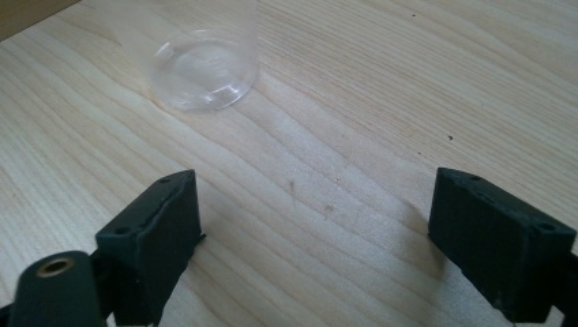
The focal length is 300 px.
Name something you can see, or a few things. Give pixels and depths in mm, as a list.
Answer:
- cup (205, 72): 136 mm

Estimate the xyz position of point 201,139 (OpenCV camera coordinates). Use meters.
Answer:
(-0.035, -0.010, 0.120)

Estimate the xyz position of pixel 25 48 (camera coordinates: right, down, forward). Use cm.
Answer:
(-13.1, -5.7, 14.6)

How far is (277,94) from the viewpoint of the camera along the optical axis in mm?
131

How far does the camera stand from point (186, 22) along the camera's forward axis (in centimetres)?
15.5

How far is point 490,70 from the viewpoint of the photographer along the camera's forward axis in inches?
5.43

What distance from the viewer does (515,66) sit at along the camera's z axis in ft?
0.457

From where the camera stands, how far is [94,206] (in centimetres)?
10.6

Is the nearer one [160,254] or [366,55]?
[160,254]

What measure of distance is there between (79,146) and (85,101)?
0.024 metres

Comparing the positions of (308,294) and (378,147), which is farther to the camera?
(378,147)

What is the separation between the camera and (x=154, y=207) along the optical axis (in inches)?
2.57

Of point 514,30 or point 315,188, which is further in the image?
point 514,30

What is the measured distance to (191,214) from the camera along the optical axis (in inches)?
3.18

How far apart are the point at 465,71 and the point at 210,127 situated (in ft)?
0.391

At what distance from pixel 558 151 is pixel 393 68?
0.073m

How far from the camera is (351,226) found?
0.102 meters

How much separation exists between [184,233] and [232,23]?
120mm
